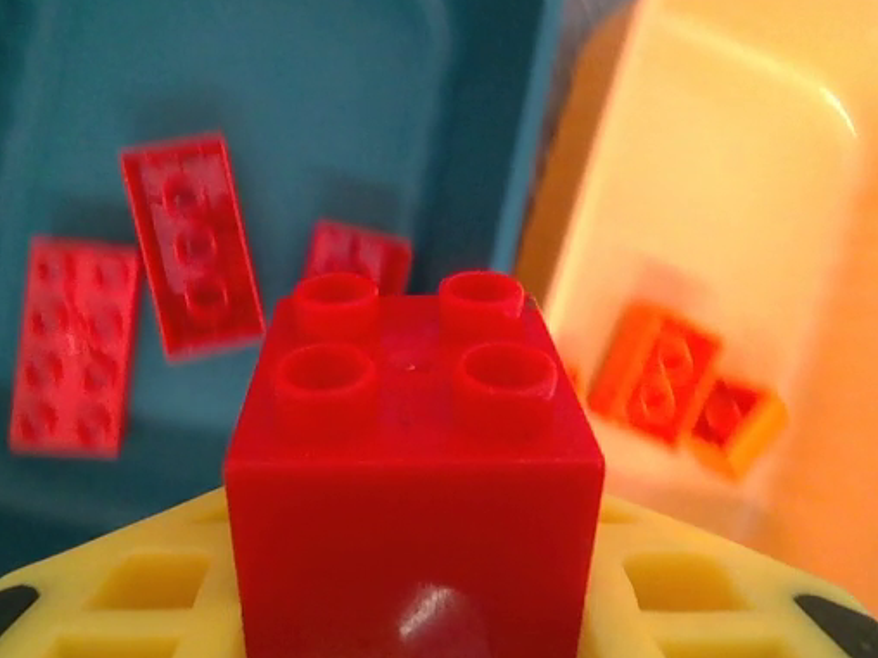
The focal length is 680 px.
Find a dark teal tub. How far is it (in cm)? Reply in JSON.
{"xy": [348, 9], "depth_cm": 24.0}
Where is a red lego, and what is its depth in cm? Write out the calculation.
Location: (413, 470)
Opposite edges: (225, 475), (602, 475)
Size in the image = 602 - 225 = 377 px
Real size: about 2.8 cm
Distance from the camera = focal length * real size / size in the image = 680 * 2.8 / 377 = 5.1 cm
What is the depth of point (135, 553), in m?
0.068
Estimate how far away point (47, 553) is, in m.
0.206
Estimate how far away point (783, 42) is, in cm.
25.8
